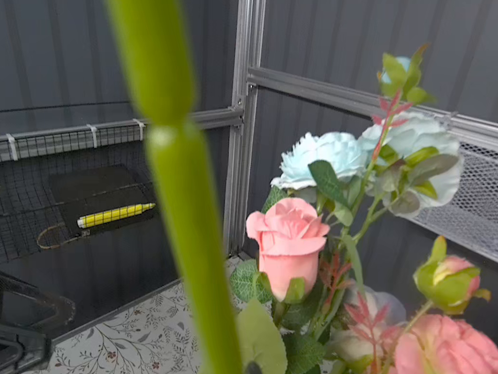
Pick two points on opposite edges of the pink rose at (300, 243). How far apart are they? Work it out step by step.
Physical span ~ 4.3 cm
Opposite edges: (259, 258), (325, 235)
Span in pixels = sqrt((325 - 259)**2 + (258 - 235)**2) = 70 px
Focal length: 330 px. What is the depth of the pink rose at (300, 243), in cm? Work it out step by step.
Depth = focal length * physical span / span in pixels = 330 * 4.3 / 70 = 20.3 cm
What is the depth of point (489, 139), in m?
0.440
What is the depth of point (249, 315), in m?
0.212
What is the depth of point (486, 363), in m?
0.164
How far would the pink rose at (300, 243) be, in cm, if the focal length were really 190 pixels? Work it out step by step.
Depth = focal length * physical span / span in pixels = 190 * 4.3 / 70 = 11.7 cm
